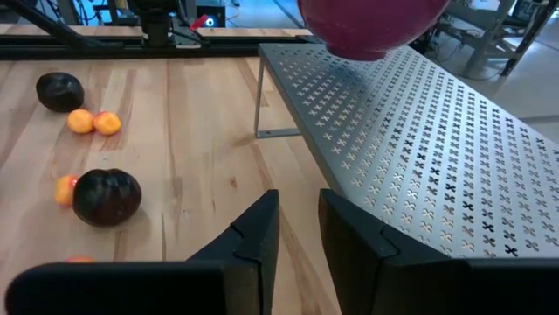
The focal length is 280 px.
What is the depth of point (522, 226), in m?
0.173
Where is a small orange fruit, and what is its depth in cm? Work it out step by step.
Position in the image: (107, 122)
Opposite edges: (98, 114), (115, 131)
Apparent span = √((115 - 98)² + (131 - 114)²) = 24 px
Actual span ≈ 3.2 cm
Distance = focal length × actual span / apparent span = 280 × 3.2 / 24 = 37.3 cm
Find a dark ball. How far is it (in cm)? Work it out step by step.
Position in the image: (58, 87)
Opposite edges: (60, 73), (60, 111)
Apparent span = 111 - 73 = 38 px
Actual span ≈ 5.6 cm
Distance = focal length × actual span / apparent span = 280 × 5.6 / 38 = 41.3 cm
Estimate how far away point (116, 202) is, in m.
0.267
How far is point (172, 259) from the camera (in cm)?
27.4
